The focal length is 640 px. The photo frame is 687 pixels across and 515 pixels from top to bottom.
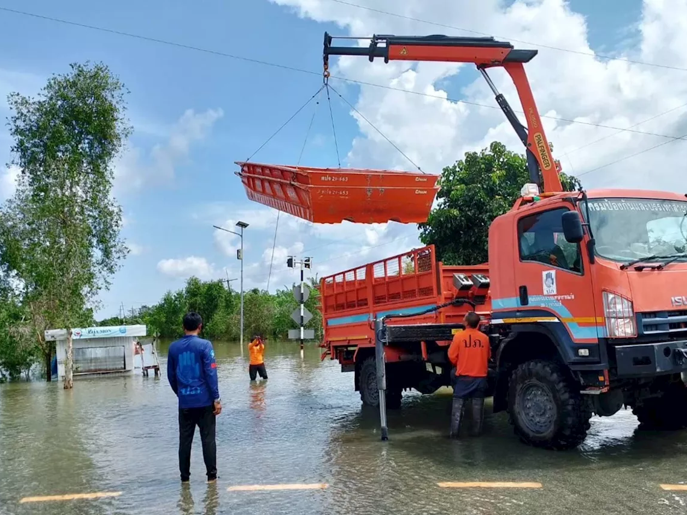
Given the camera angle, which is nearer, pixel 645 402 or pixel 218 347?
pixel 645 402

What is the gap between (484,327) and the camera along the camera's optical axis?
26.9ft

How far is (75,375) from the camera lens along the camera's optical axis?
20889 millimetres

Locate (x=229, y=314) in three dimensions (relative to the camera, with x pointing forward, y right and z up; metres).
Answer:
(60.69, -10.86, -5.39)

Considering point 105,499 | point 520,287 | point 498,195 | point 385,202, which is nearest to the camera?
point 105,499

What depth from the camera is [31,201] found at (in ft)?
69.9

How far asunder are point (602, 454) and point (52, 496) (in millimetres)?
5586

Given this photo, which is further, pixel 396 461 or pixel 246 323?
pixel 246 323

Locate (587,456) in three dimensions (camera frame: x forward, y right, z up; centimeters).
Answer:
(668, 258, -211)

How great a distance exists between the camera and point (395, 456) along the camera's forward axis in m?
7.12

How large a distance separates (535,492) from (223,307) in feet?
196

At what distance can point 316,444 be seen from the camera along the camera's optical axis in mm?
8031

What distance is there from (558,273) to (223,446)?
183 inches

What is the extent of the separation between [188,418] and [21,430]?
17.4ft

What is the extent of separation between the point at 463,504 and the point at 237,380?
13034mm

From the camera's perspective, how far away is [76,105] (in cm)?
2283

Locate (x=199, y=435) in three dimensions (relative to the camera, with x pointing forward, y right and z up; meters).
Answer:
(8.84, -2.00, -2.47)

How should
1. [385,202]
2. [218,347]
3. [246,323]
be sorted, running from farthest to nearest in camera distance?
[246,323]
[218,347]
[385,202]

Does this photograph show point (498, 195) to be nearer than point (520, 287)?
No

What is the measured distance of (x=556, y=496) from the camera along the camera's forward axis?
5380 millimetres

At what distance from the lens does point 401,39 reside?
10.5 m

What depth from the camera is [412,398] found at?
1240 cm

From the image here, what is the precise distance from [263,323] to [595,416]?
147 feet
